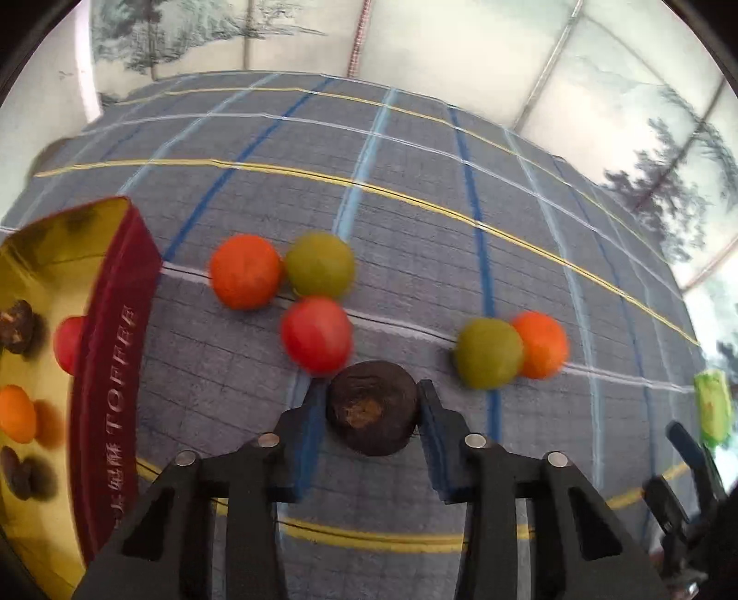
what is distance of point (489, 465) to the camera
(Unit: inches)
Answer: 2.5 in
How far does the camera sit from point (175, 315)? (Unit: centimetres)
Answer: 12.9 cm
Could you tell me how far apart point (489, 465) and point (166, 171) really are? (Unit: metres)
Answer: 0.294 m
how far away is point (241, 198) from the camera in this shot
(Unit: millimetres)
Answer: 177 mm
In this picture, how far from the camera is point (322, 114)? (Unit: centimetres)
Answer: 26.6 cm
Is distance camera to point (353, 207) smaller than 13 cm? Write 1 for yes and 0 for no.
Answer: 0
